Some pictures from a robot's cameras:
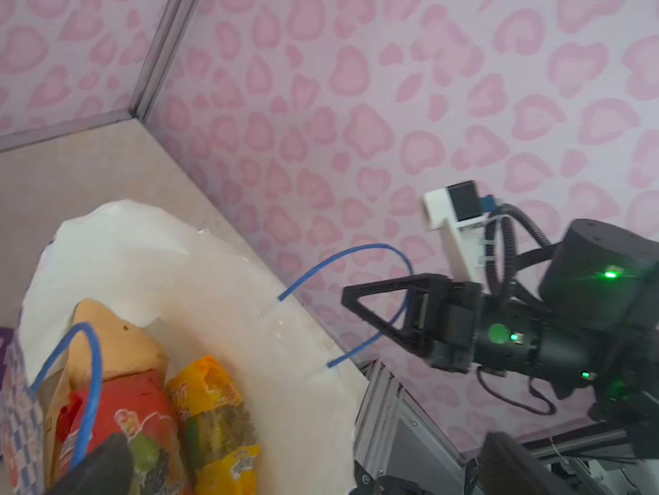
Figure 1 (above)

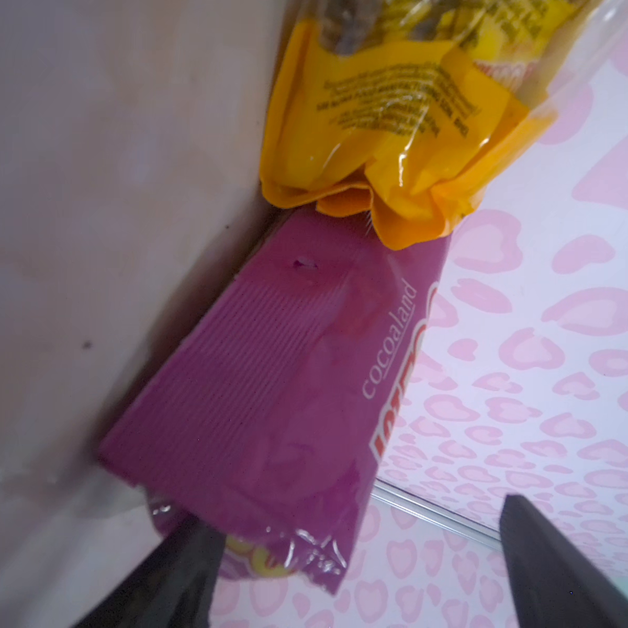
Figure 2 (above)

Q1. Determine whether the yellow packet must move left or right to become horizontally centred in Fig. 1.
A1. right

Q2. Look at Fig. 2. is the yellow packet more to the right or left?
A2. right

